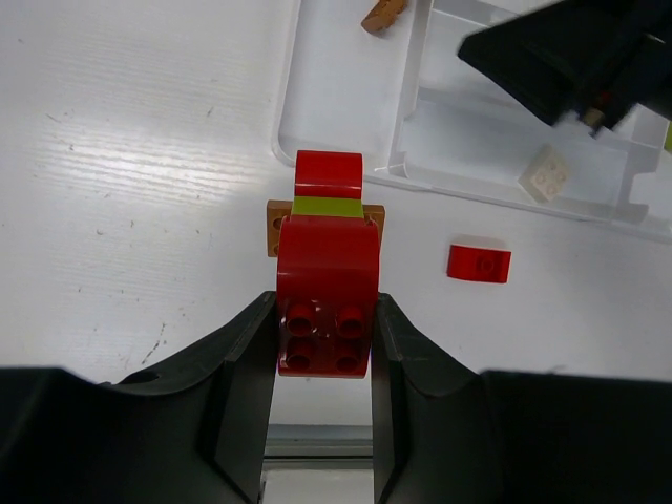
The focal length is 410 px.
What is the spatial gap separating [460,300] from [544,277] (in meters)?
0.099

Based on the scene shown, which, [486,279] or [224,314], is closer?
[224,314]

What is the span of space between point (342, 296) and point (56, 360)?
31.9 centimetres

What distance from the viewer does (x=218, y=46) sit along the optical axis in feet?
1.092

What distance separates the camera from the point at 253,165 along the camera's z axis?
0.352 metres

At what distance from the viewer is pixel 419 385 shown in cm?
6.7

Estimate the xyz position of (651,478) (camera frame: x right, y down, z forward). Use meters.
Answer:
(0.022, 0.016, 0.029)

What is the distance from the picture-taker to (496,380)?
3.4cm

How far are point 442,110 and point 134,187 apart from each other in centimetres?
27.7

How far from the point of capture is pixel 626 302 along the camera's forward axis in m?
0.462

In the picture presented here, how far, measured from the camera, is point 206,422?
0.067 metres

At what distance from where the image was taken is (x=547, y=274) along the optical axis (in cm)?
43.3

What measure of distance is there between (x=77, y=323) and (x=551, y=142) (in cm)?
46.7

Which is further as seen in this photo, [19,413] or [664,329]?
[664,329]

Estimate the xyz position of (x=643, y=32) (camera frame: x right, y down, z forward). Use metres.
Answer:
(0.144, -0.105, 0.192)

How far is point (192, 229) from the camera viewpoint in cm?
34.8

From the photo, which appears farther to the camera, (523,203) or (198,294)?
(523,203)

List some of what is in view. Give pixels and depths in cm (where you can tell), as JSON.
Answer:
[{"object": "red brick", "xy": [326, 263], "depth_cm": 13.0}, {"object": "brown plate", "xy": [275, 226]}, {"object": "tray", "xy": [336, 95], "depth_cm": 35.8}]
